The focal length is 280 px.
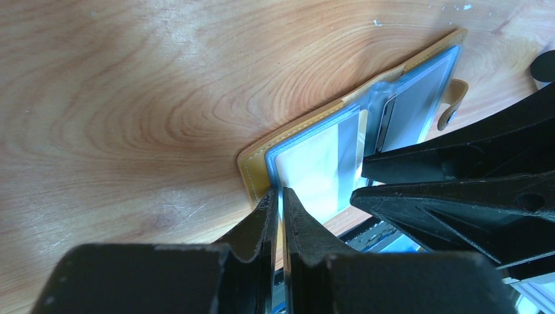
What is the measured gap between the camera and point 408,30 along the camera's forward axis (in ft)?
0.456

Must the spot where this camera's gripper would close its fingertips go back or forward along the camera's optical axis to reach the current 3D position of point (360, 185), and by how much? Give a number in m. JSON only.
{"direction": "forward", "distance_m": 0.046}

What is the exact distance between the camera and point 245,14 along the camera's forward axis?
0.277 feet

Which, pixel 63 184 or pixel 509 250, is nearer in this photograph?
pixel 63 184

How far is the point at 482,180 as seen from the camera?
5.22 inches

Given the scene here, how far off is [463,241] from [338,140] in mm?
93

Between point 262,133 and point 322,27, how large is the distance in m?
0.048

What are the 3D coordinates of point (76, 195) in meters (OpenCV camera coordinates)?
(-0.064, 0.011, 0.088)

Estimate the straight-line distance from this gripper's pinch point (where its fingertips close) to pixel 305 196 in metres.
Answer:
0.023

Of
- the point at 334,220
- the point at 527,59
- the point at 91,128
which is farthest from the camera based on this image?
the point at 527,59

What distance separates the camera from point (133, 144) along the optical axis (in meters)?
0.089

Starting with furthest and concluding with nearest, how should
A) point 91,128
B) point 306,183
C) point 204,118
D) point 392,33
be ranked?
1. point 306,183
2. point 392,33
3. point 204,118
4. point 91,128

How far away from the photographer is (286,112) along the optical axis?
0.123m

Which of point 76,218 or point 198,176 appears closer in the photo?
point 76,218

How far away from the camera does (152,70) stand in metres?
0.078

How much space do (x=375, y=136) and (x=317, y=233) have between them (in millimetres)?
100

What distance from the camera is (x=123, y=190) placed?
0.317ft

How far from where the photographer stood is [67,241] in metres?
0.096

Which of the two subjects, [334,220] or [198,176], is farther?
[334,220]

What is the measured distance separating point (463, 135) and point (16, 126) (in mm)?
183

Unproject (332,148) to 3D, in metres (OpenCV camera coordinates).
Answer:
(0.027, -0.006, 0.151)

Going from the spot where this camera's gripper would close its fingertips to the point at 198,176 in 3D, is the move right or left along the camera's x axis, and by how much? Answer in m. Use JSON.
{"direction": "left", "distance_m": 0.033}

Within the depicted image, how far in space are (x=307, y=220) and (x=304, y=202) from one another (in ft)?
0.237

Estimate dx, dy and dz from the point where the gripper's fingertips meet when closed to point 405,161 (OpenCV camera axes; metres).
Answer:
(0.074, -0.016, 0.018)

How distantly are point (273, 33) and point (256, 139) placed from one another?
4.4 cm

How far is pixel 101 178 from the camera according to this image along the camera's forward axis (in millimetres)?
89

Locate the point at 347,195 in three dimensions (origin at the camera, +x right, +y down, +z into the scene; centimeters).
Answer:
(4.5, 2.5, 19.7)
